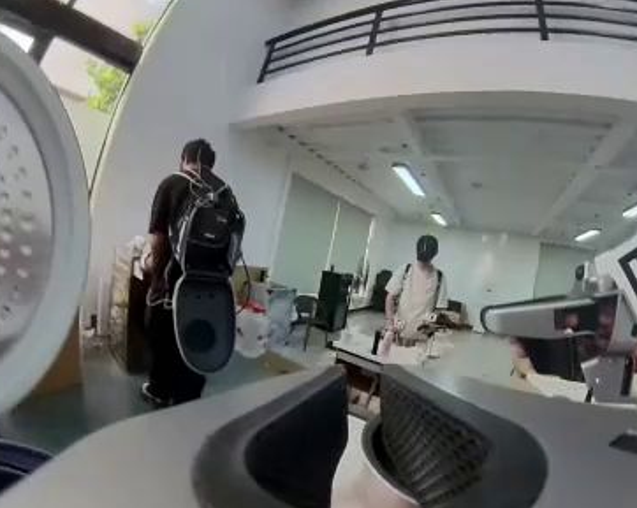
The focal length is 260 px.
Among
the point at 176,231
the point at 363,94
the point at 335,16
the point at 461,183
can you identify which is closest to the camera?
the point at 176,231

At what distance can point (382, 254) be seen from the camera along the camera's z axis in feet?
19.486

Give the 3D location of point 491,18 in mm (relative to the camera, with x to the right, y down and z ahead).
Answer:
(1360, -1954, 1406)

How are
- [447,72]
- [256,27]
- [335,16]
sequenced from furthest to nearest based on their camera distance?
[256,27] → [335,16] → [447,72]

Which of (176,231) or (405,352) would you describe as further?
(405,352)

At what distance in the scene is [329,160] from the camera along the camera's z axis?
4.249 meters

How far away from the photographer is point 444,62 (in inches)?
58.12

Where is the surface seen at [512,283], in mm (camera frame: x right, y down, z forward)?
(3869, 670, 4463)

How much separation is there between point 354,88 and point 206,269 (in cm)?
175.5

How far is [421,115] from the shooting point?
2.219 metres

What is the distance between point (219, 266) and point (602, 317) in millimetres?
1438

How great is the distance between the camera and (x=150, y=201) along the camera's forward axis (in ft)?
8.008

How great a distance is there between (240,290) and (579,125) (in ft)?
13.537

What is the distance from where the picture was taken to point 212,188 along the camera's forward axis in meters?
1.324

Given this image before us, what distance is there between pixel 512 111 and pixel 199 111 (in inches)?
122.27

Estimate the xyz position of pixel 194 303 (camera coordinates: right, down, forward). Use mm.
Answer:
(-608, 243, 1267)

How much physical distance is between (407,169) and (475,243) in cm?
311.3

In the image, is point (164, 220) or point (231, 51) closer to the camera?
point (164, 220)

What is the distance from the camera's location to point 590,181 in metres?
2.068

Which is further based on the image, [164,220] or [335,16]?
[335,16]

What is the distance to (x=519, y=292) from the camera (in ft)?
14.365

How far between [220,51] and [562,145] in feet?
12.618

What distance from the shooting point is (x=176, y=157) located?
8.352ft
